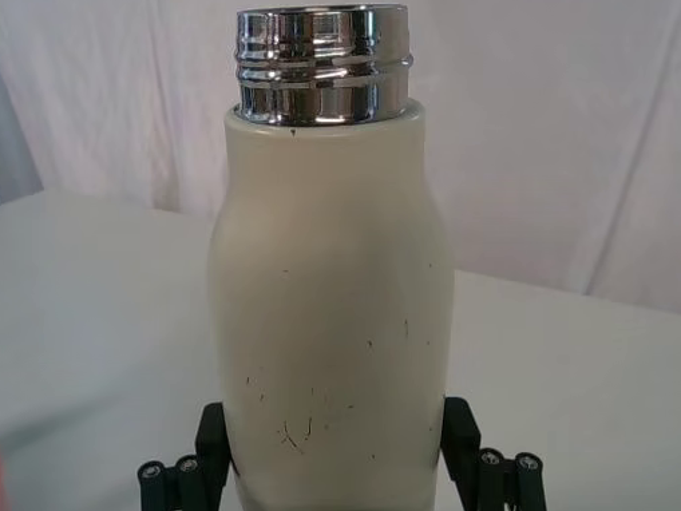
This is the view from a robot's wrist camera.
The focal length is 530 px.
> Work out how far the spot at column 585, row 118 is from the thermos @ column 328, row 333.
approx. 38.7 cm
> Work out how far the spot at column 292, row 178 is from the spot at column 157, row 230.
approx. 52.3 cm
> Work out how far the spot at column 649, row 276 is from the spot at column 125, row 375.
approx. 42.4 cm
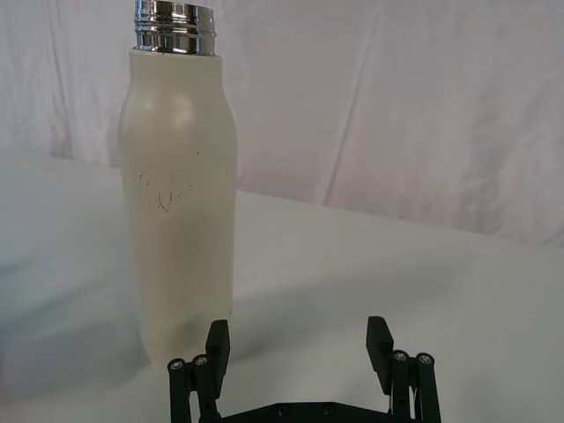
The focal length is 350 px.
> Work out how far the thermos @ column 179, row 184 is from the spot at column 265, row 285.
approx. 18.8 cm
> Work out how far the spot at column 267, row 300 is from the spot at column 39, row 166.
approx. 50.6 cm
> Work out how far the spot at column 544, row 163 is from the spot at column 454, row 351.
approx. 35.2 cm
